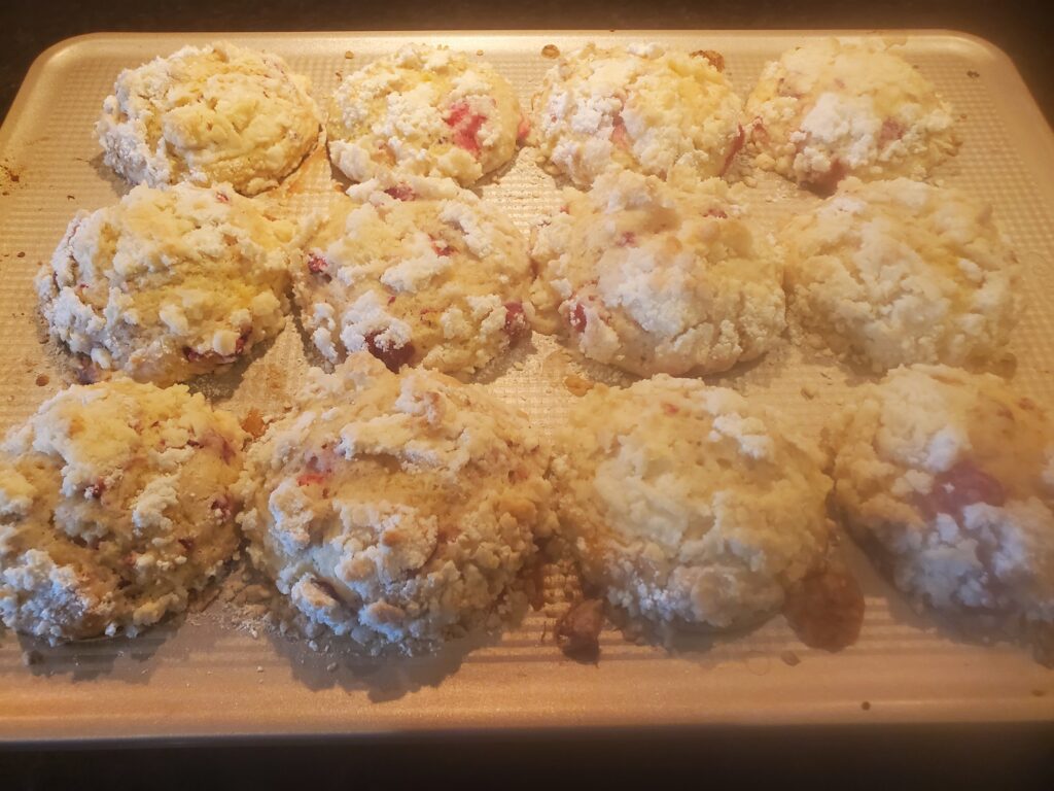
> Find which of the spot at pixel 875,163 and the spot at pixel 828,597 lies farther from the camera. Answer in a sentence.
The farther one is the spot at pixel 875,163.
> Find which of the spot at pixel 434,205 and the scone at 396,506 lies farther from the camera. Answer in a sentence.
The farther one is the spot at pixel 434,205.
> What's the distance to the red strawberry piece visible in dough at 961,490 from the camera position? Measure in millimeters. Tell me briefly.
Looks like 318 mm.
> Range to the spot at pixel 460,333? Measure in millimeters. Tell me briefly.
Around 352 mm.
